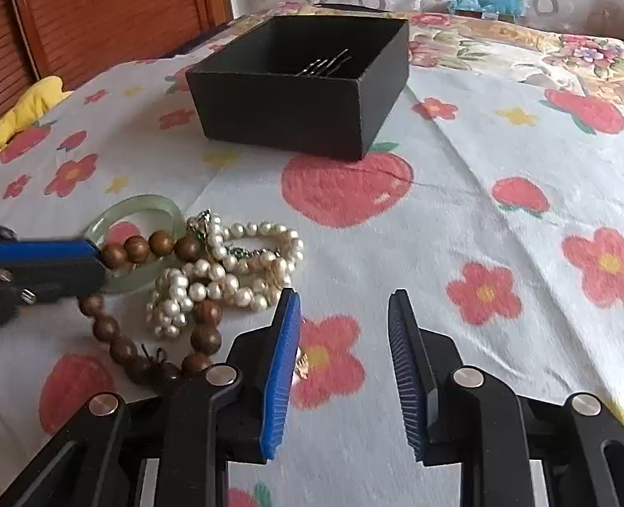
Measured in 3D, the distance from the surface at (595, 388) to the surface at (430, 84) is 268 millimeters.
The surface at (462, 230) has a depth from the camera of 192 millimeters.
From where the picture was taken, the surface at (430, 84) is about 299 millimeters away.
